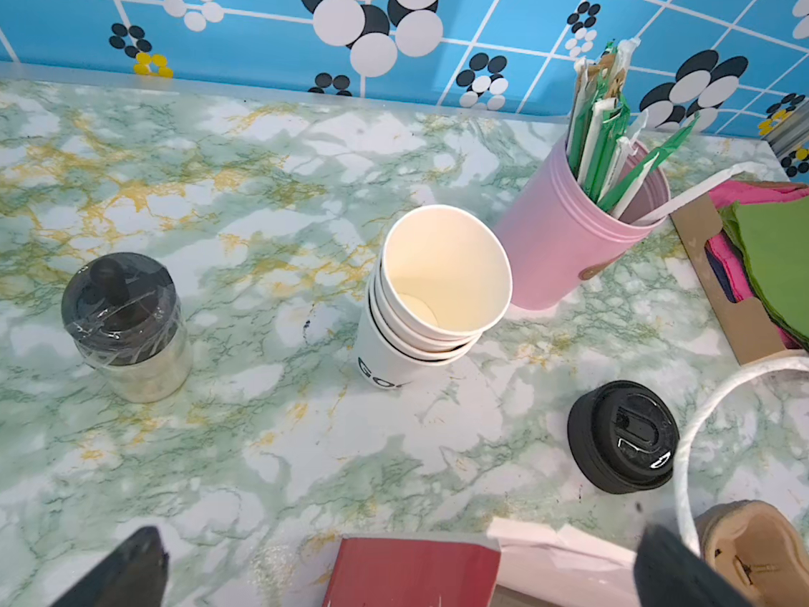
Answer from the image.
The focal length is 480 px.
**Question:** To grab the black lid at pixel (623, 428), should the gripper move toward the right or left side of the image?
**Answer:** right

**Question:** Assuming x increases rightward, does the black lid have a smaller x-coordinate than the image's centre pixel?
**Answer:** no

